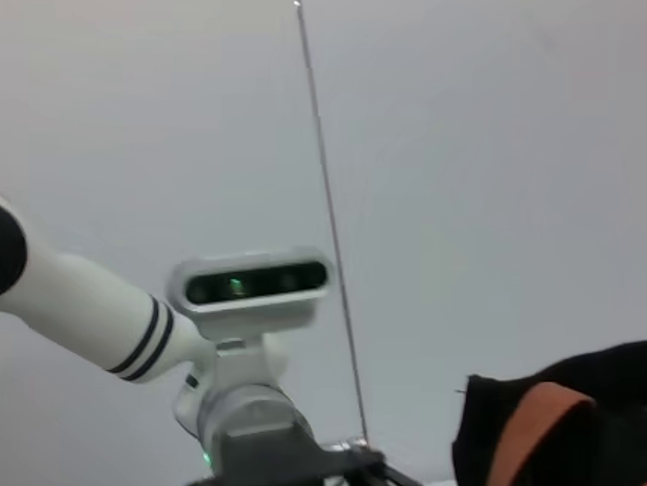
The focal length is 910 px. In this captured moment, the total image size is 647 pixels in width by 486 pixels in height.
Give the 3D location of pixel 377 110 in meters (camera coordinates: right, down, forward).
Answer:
(0.051, -0.125, 0.871)

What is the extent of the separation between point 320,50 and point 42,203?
28.8 centimetres

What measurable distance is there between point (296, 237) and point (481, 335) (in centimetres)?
21.0

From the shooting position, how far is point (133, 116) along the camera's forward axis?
83.5 centimetres

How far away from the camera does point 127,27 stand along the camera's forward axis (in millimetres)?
831

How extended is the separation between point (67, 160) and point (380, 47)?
30.7 cm

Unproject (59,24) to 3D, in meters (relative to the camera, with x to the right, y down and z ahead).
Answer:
(-0.232, -0.191, 0.821)

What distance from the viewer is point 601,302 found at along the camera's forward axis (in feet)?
3.01

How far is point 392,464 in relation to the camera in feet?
2.92

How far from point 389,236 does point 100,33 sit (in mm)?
321

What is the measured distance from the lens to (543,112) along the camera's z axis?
899 millimetres

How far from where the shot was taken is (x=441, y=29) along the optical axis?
0.88 metres

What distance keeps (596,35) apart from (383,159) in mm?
243

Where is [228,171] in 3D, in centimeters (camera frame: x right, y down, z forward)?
(-8.8, -6.6, 85.1)

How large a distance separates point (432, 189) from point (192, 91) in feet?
0.80

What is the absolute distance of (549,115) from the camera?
35.44 inches

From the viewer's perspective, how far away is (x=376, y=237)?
87.7cm

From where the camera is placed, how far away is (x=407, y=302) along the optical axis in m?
0.89
